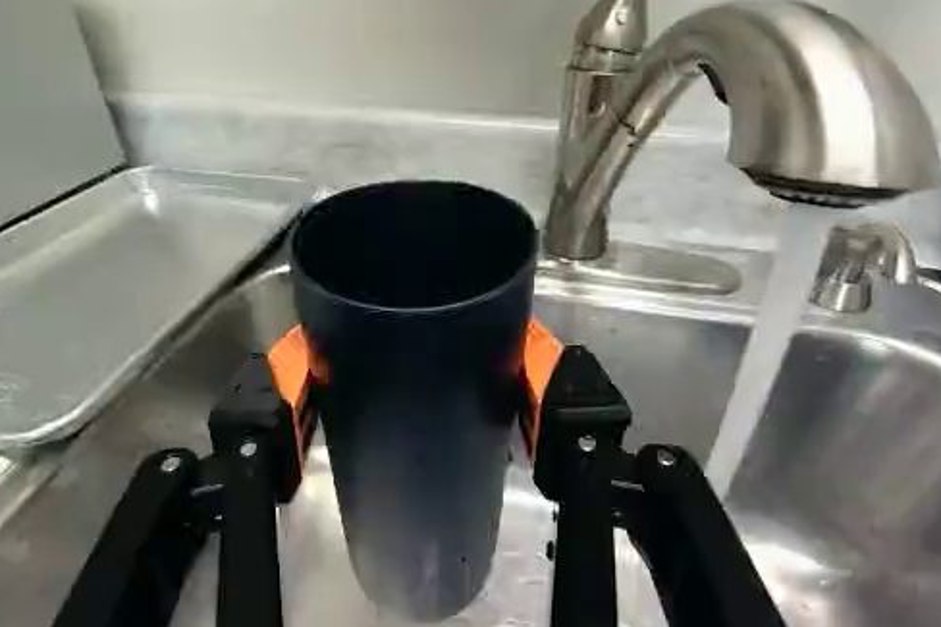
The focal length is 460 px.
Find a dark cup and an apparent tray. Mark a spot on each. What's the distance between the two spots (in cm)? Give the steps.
Dark cup: pixel (409, 269), depth ≈ 18.3 cm
Apparent tray: pixel (2, 346), depth ≈ 29.1 cm
Gap across the image ≈ 26.8 cm
Depth gap = 29.1 − 18.3 = 10.8 cm
Total distance = √(gap across the image² + depth gap²) = √(26.8² + 10.8²) = 28.9 cm
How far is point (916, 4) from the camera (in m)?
0.319
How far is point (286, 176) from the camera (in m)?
0.495
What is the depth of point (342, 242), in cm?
16.7
